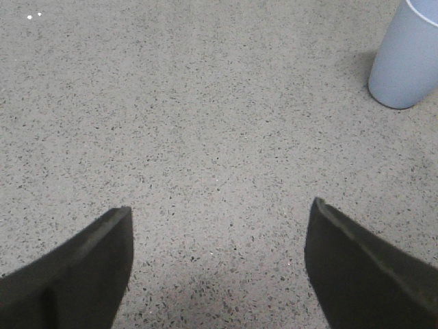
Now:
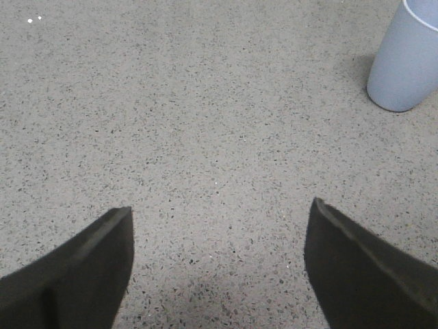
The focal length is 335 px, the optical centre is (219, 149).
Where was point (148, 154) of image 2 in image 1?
[149, 151]
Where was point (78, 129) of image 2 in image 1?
[78, 126]
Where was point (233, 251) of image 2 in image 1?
[234, 249]
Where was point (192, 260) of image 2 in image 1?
[193, 257]
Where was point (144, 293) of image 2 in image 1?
[145, 290]
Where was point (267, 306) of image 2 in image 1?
[269, 303]
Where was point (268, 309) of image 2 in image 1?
[269, 306]
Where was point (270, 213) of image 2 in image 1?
[271, 210]
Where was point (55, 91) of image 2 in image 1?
[55, 88]
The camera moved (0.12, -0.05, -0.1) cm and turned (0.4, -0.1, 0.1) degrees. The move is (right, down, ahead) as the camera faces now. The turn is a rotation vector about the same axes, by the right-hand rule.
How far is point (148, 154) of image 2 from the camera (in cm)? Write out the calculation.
In image 1: (149, 151)
Lens distortion: small
Without the rotation = (149, 151) rotated by (-0.4, 0.1, -0.1) degrees = (150, 153)
Parallax in x = 150 - 148 = 2 px, too small to triangulate
Depth by eye ≈ 30.9 cm
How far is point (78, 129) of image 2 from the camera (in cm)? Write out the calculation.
In image 1: (78, 126)
Lens distortion: small
Without the rotation = (78, 126) rotated by (-0.4, 0.1, -0.1) degrees = (79, 129)
Parallax in x = 79 - 78 = 1 px, too small to triangulate
Depth by eye ≈ 31.9 cm
